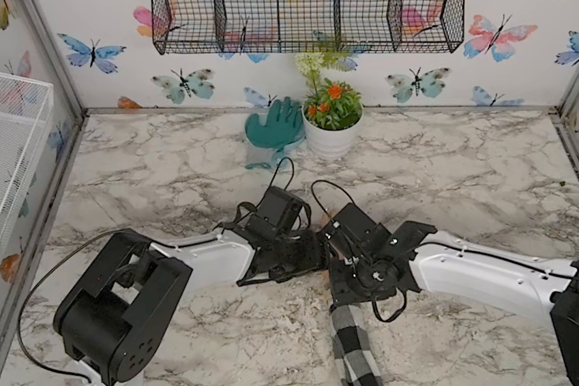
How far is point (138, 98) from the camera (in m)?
1.267
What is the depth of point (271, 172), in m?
1.115
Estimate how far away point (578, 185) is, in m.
1.113
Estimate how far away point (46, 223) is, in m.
1.102
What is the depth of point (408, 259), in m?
0.615
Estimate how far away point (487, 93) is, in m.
1.257
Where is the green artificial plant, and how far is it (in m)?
(331, 104), 1.001 m
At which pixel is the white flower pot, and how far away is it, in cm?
(325, 142), 109.0 cm
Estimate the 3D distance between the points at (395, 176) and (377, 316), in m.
0.426
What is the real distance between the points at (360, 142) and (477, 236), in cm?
32.5
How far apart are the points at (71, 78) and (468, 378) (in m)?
1.035
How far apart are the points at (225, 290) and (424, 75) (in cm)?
66.9
